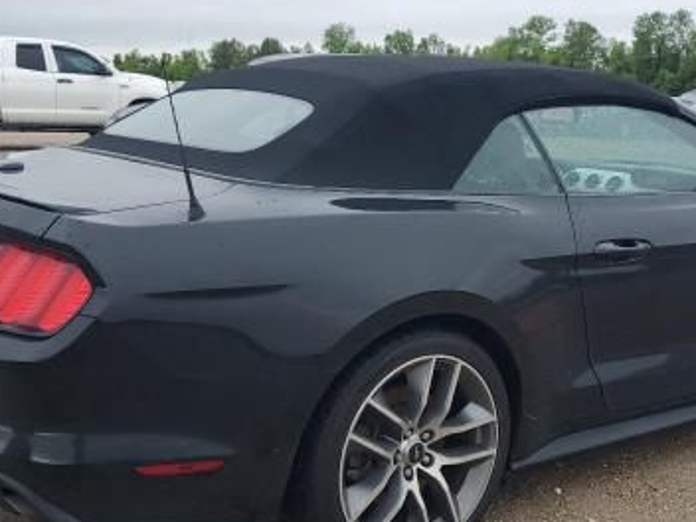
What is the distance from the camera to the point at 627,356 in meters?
3.62

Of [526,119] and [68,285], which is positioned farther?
[526,119]

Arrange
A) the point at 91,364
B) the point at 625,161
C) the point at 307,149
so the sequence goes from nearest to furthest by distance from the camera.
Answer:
the point at 91,364 → the point at 307,149 → the point at 625,161

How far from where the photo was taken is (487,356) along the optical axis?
10.6ft

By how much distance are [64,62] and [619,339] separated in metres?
15.8

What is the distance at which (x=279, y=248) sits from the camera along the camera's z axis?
283 cm

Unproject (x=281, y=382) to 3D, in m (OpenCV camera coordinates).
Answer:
(-0.16, 0.30, 2.79)

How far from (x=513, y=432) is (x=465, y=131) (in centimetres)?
93

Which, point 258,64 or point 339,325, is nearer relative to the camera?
point 339,325

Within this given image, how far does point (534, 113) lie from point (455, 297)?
2.77ft

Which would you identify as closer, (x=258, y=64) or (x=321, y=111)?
(x=321, y=111)

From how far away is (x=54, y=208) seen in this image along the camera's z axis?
277 cm

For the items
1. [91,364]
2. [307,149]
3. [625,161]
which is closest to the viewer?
[91,364]

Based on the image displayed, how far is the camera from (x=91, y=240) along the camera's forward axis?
2653 mm

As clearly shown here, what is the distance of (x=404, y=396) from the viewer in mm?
3130

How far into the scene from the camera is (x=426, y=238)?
308 cm

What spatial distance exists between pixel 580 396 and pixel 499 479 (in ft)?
1.30

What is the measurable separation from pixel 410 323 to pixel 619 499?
1.23 meters

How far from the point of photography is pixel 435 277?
120 inches

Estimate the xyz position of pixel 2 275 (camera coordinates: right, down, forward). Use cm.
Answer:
(-84, 4, 279)

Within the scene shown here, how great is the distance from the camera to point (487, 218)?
10.7 feet

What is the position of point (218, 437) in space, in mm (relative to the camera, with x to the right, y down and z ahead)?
(-319, 437, 2759)

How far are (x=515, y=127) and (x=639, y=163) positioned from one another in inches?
26.8
